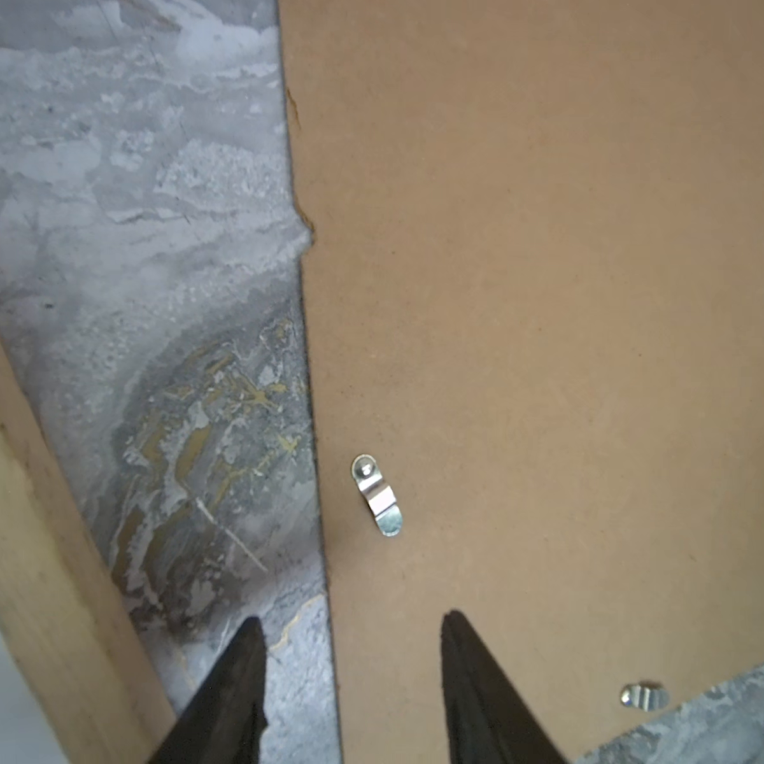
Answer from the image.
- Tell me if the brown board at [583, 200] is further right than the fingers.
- yes
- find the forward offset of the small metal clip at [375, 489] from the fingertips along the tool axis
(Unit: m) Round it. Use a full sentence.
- The small metal clip at [375, 489] lies ahead of the gripper tips, along the gripper axis, by 0.04 m.
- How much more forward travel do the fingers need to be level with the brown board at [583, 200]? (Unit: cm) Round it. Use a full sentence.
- The approach-axis offset between the TCP and the brown board at [583, 200] is 10 cm.
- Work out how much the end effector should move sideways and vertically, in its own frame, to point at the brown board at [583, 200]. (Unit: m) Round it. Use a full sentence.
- In the gripper's frame, pointing the fingers straight at the brown board at [583, 200] calls for a shift of 0.08 m to the right and 0.08 m up.
